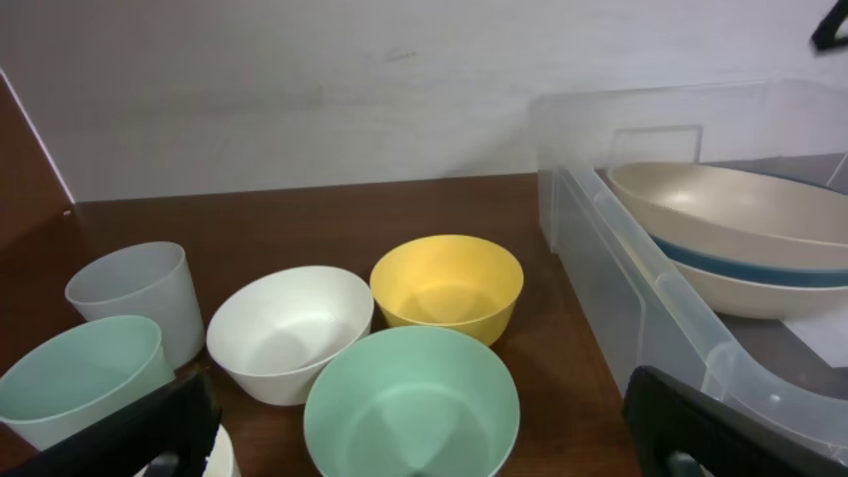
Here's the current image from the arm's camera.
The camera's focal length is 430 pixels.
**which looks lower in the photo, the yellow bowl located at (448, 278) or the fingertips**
the fingertips

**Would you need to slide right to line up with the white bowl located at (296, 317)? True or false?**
false

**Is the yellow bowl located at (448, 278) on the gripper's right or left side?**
right

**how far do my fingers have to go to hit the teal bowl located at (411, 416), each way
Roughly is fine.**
left: 9 mm, then down: 155 mm, then forward: 130 mm

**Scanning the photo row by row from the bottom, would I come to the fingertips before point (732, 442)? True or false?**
false

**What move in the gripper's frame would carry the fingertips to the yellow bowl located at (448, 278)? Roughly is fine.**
right: 21 mm, then down: 135 mm, then forward: 270 mm

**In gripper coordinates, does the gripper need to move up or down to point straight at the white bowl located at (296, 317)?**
down

